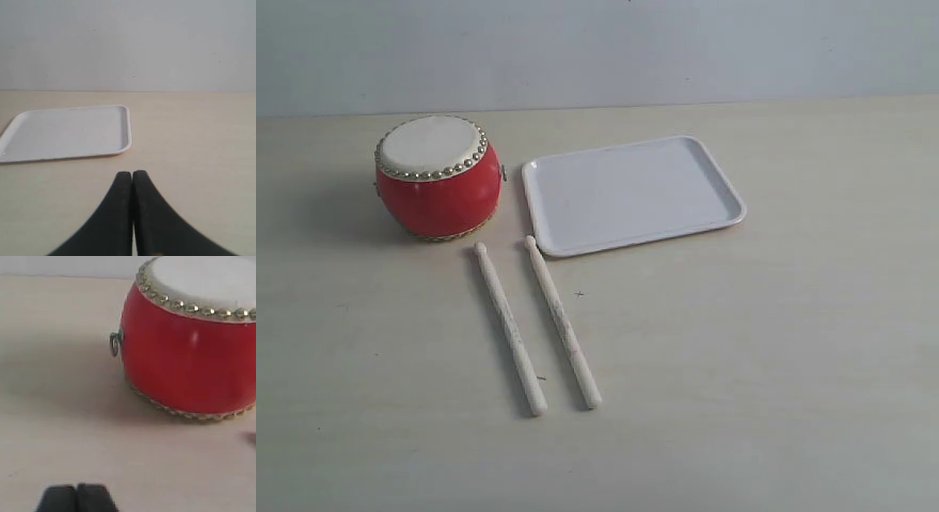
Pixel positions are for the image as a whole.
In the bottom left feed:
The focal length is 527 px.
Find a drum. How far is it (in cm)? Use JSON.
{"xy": [206, 335], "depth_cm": 38.4}
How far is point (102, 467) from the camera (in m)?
0.39
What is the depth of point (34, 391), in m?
0.46
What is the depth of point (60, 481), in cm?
37.2
